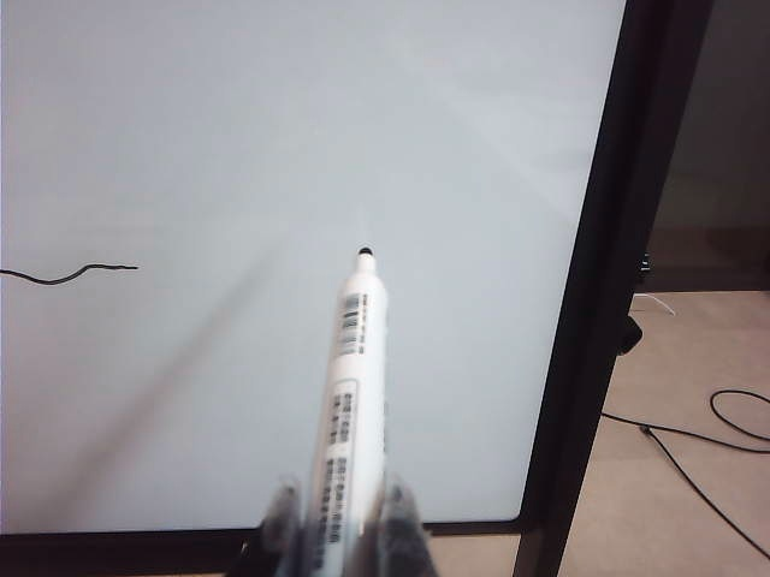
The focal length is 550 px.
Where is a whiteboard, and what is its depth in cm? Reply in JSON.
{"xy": [223, 147], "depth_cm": 29.1}
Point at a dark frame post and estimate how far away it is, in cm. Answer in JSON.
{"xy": [662, 30], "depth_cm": 26.5}
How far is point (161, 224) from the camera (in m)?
0.309
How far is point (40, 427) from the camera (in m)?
0.371
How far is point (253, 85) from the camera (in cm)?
27.7
